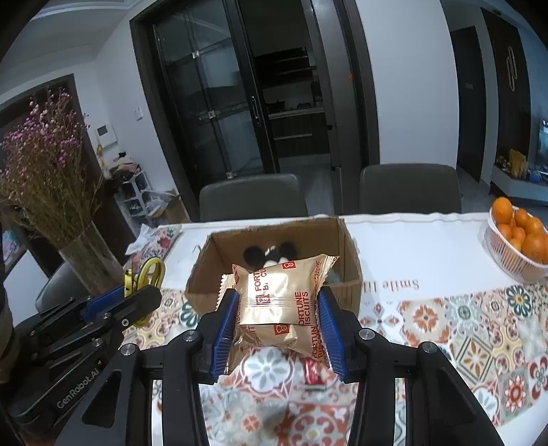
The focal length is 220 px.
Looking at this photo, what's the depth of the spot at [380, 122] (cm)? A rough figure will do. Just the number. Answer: 112
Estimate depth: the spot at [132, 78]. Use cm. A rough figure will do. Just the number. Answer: 120
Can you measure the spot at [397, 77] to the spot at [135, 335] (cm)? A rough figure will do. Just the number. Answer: 162
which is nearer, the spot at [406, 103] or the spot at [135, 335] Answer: spot at [135, 335]
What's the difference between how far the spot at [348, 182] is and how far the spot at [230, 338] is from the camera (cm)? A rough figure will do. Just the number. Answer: 156
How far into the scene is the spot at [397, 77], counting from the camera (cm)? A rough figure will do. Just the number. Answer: 92
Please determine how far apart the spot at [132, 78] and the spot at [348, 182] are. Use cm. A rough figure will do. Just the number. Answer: 198
